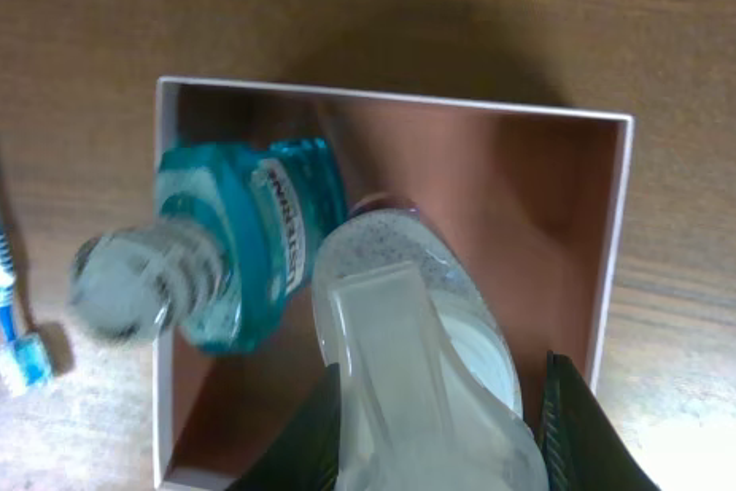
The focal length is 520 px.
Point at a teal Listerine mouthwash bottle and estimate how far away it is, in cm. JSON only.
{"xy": [202, 270], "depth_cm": 15.3}
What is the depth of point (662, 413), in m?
0.301
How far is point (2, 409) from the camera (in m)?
0.355
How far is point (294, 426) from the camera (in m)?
0.069
